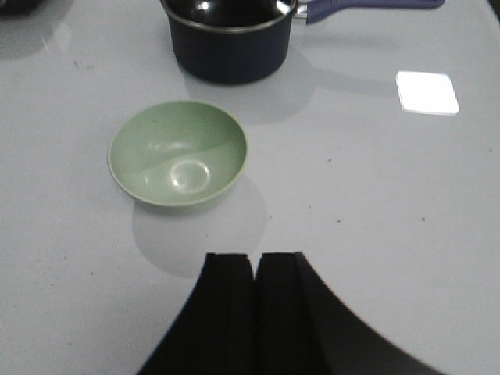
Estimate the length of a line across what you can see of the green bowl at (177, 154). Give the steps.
True size ≈ 13.6 cm
Edges: (108, 153), (246, 153)
Size in the image = 246 − 108 = 138 px
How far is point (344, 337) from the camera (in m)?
0.077
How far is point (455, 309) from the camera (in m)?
0.350
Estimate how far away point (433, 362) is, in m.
0.324
